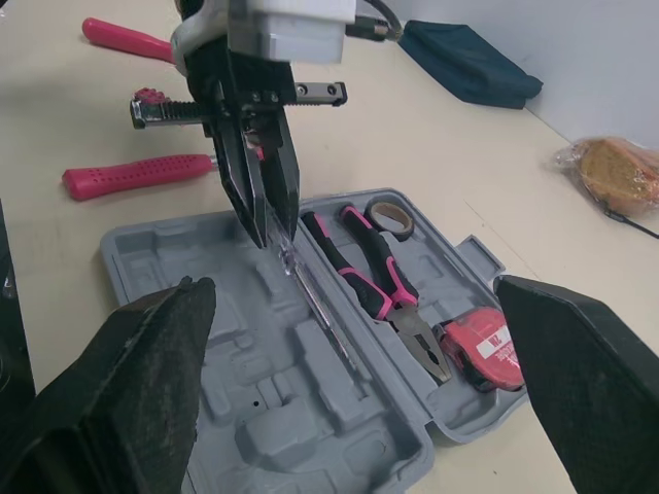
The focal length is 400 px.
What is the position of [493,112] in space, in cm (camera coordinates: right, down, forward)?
(26.7, -22.4, 65.0)

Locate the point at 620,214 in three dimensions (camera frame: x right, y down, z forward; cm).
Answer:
(37.3, -4.7, 51.2)

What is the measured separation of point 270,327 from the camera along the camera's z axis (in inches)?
9.24

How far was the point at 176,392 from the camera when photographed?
7.2 cm

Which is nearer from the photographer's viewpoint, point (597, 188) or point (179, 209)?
point (179, 209)

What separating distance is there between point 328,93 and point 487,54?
600 mm

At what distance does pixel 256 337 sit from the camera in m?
0.227

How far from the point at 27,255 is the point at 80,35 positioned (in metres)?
0.296

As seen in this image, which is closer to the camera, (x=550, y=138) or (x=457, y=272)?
(x=457, y=272)

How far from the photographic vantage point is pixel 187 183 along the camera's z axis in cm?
31.1

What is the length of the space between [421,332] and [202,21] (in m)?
0.212

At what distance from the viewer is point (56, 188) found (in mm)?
271

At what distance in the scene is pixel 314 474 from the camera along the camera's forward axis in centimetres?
18.6

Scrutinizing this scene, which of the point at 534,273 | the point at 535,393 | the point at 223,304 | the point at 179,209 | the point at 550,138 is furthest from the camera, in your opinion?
the point at 550,138

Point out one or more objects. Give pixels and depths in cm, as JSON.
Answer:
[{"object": "tape roll", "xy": [388, 217], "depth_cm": 34.3}]

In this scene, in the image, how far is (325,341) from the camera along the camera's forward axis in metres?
0.235

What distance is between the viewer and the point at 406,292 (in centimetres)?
27.5

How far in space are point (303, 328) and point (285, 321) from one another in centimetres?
1.3
